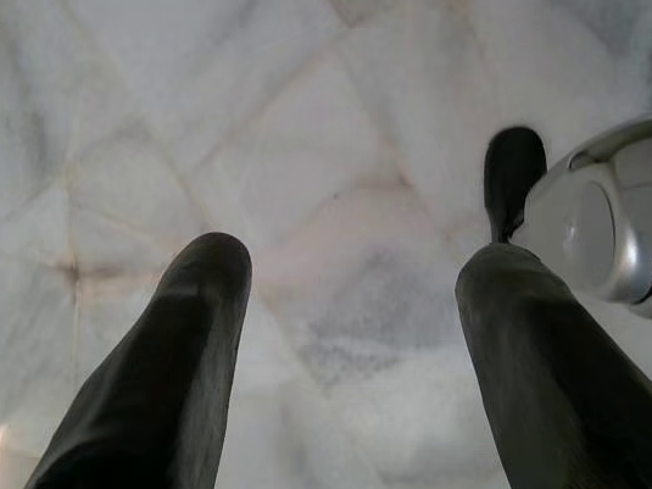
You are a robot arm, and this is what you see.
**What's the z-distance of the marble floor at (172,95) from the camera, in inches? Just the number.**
25.3

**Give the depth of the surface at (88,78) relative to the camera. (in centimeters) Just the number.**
65.6

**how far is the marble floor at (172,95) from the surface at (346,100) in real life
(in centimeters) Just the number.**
23.0

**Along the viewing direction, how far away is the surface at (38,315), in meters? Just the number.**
0.729

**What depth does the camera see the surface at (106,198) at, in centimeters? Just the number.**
68.0

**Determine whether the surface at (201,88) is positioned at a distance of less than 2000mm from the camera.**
Yes.

